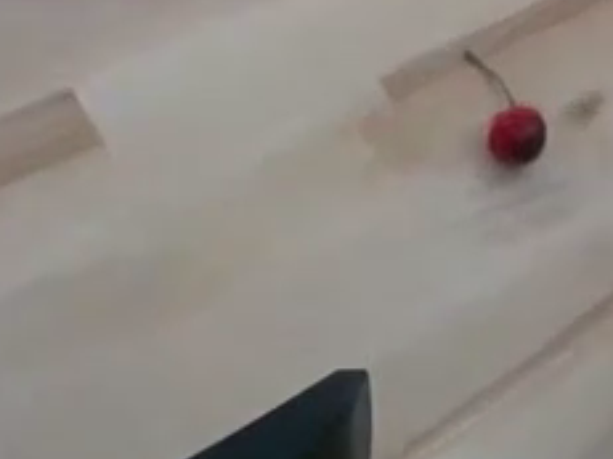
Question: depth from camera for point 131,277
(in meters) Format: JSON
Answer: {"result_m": 0.303}

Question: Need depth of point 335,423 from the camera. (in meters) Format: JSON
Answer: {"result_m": 0.089}

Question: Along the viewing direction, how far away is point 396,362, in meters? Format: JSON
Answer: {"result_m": 0.299}

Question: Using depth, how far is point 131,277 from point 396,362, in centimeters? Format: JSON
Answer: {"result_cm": 9.3}

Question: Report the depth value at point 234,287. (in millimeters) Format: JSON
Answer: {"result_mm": 304}

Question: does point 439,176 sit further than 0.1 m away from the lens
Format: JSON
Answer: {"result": true}

